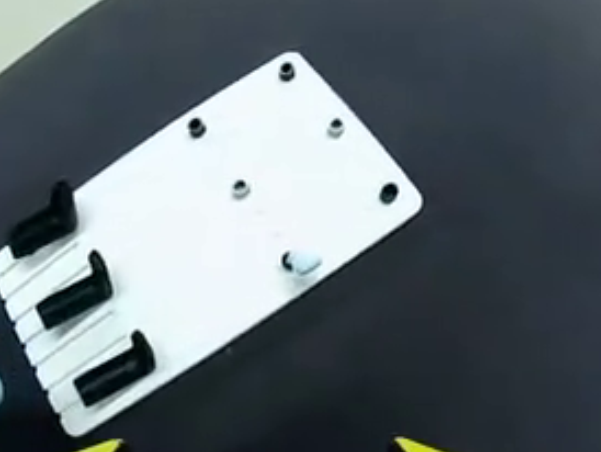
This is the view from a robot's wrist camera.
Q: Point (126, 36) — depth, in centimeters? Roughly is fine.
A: Point (126, 36) appears at a camera distance of 38 centimeters.
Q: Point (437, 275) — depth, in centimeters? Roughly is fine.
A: Point (437, 275) appears at a camera distance of 30 centimeters.
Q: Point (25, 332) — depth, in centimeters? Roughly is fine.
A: Point (25, 332) appears at a camera distance of 29 centimeters.
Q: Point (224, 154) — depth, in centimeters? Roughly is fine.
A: Point (224, 154) appears at a camera distance of 33 centimeters.
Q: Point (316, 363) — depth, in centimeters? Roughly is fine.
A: Point (316, 363) appears at a camera distance of 29 centimeters.
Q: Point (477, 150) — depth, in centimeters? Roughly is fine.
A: Point (477, 150) appears at a camera distance of 33 centimeters.
